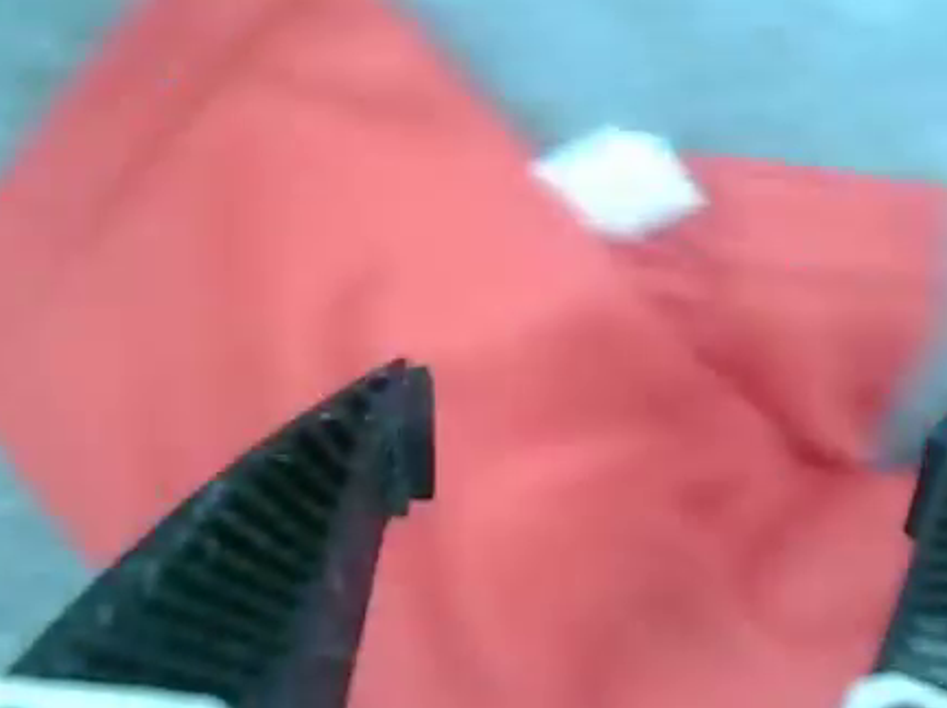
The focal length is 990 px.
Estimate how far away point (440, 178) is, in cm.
17.5
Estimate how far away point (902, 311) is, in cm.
18.5
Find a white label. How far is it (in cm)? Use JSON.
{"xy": [622, 178], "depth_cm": 17.5}
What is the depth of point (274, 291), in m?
0.183
